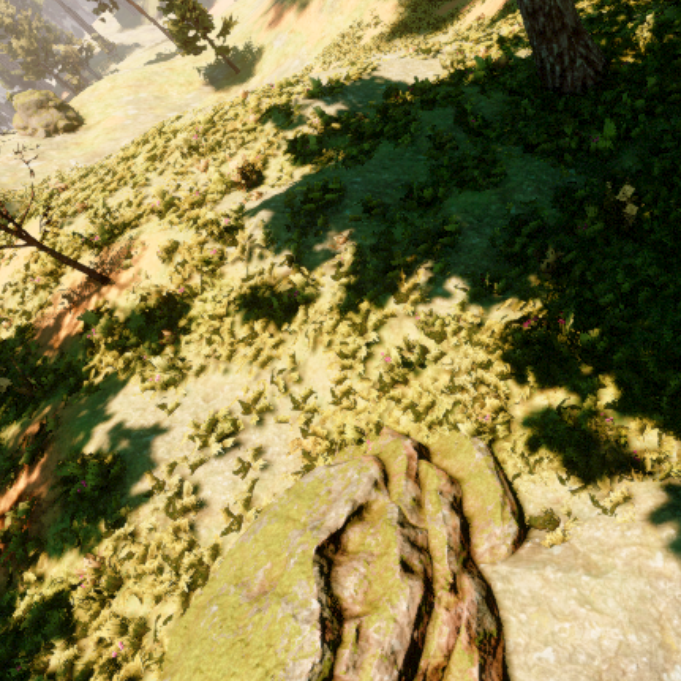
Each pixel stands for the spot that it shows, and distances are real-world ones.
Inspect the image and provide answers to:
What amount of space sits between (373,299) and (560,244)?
319 cm

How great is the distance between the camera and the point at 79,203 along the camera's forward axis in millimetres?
13364

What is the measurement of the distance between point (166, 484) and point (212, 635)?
3124 millimetres

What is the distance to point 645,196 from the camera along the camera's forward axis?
758cm

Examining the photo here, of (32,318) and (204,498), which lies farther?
(32,318)

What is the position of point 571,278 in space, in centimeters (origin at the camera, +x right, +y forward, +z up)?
(351, 727, 94)

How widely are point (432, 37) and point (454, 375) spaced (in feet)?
83.2

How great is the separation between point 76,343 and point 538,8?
35.8 ft

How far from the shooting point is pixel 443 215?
8566 mm

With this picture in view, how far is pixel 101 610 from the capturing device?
264 inches

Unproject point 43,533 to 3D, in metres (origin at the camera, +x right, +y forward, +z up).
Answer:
(-4.18, 7.96, -2.72)

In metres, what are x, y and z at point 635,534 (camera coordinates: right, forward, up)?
(2.98, 4.92, -1.94)

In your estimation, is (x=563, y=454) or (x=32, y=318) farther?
(x=32, y=318)

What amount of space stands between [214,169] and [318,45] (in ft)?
96.3

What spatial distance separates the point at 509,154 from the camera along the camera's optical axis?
9.26m

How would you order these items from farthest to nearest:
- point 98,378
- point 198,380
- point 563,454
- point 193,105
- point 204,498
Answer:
point 193,105
point 98,378
point 198,380
point 204,498
point 563,454

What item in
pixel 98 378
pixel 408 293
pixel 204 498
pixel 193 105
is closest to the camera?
pixel 204 498

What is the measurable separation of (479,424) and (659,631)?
2.78m

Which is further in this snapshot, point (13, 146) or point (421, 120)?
point (13, 146)

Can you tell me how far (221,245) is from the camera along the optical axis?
975 cm

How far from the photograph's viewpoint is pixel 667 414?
18.2ft

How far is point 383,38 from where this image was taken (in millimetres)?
30597

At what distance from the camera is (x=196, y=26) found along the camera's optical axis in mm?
38868
